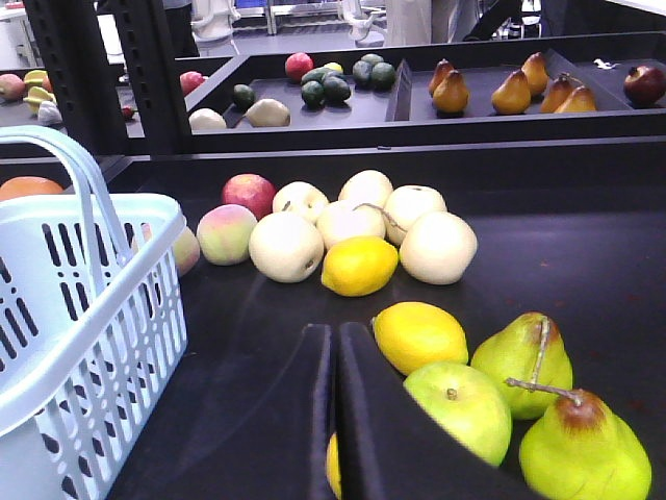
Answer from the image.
- What's the z-distance of the spot at pixel (x=312, y=147) from the camera?
- 0.901 metres
- i need the depth for the spot at pixel (x=340, y=200)
- 0.689 metres
- For this image, determine the depth of the spot at pixel (x=387, y=379).
- 0.091 metres
- 0.4 metres: is the spot at pixel (x=148, y=165) farther than that from the camera? Answer yes or no.
- yes
- How far is it from the spot at pixel (x=340, y=200) over to the spot at pixel (x=474, y=46)?
- 1.000 metres
- Pick the nearer of the spot at pixel (x=474, y=46) and the spot at pixel (x=172, y=369).
- the spot at pixel (x=172, y=369)
